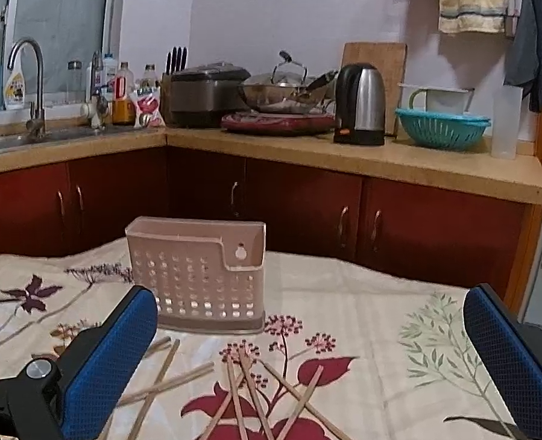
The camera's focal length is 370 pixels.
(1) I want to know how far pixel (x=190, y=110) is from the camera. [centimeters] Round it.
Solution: 131
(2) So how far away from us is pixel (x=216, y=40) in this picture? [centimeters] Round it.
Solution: 174
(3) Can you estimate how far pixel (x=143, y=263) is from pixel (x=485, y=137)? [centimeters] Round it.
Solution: 110
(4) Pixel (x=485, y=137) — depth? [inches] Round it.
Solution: 42
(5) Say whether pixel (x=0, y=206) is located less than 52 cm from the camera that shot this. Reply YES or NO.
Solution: NO
